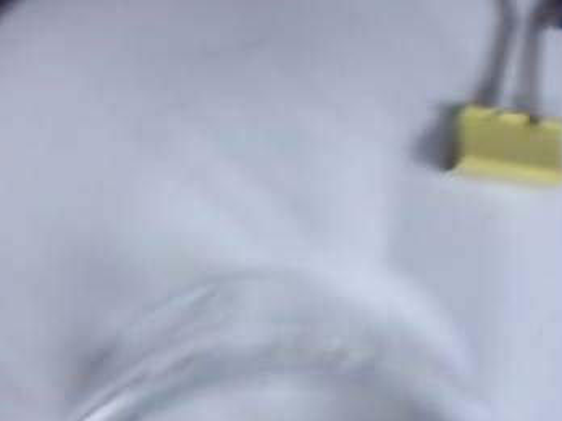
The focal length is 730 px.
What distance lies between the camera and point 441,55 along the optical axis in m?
0.167

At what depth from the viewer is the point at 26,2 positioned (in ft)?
0.534

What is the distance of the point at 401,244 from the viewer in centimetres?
17.3

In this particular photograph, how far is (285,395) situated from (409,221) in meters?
0.052

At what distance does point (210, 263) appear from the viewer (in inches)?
6.77

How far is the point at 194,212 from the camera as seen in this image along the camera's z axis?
170mm

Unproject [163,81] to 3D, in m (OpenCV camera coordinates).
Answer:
(-0.025, -0.028, 0.166)

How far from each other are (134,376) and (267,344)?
32 millimetres

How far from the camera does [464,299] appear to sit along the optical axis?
0.574 ft

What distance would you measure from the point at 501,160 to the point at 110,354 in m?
0.100

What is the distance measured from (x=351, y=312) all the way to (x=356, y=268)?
0.43 inches

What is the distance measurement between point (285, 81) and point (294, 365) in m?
0.067

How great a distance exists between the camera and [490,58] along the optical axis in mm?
167

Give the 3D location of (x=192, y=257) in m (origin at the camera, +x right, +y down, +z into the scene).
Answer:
(-0.020, 0.011, 0.172)

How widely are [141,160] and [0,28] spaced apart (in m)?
0.038

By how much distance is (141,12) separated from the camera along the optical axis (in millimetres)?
164

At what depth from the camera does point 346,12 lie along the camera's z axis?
0.541 feet

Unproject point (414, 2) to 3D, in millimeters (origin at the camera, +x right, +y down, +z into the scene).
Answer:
(30, -46, 165)
